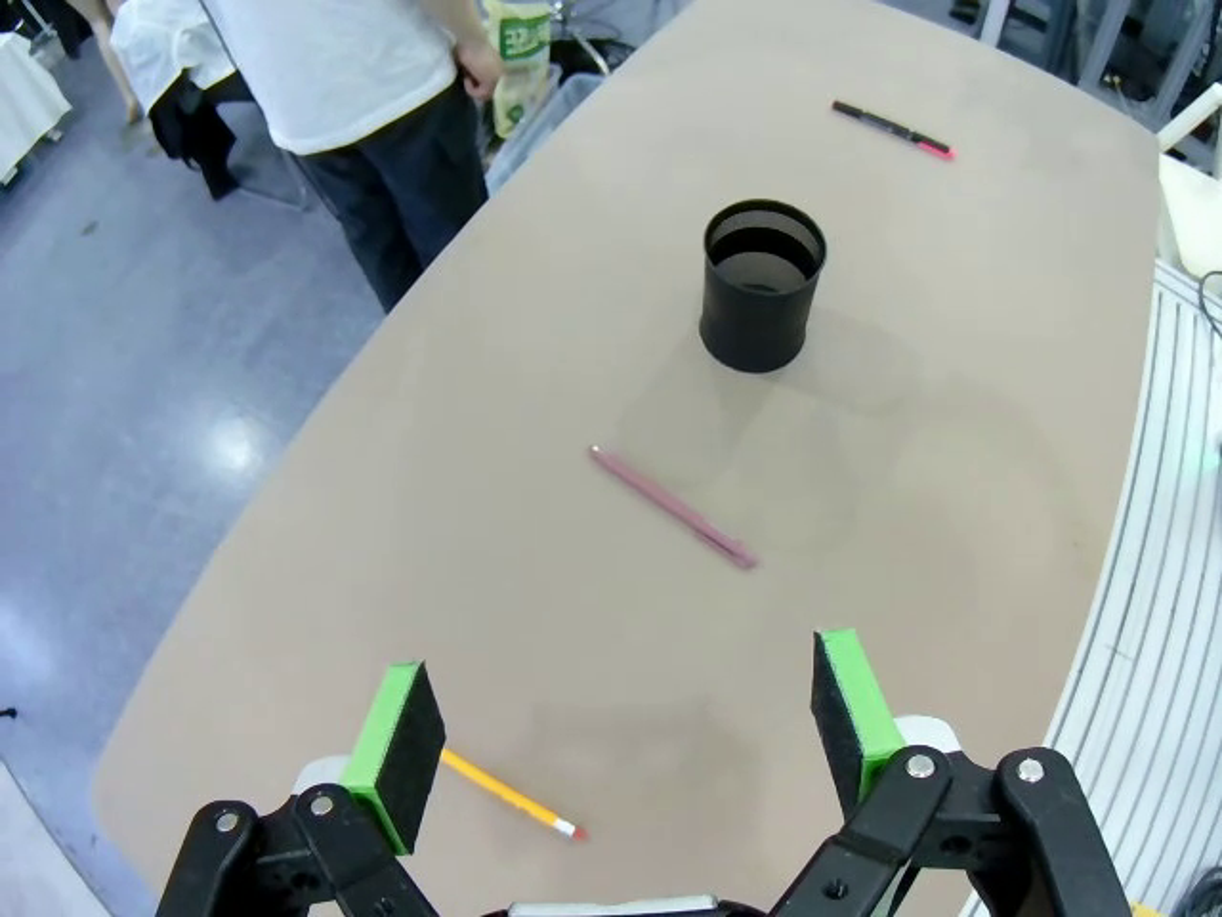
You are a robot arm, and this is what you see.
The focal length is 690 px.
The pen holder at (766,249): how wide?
About 7.2 cm
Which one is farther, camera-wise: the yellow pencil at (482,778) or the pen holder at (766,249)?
The pen holder
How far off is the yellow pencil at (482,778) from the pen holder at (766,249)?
About 41.5 cm
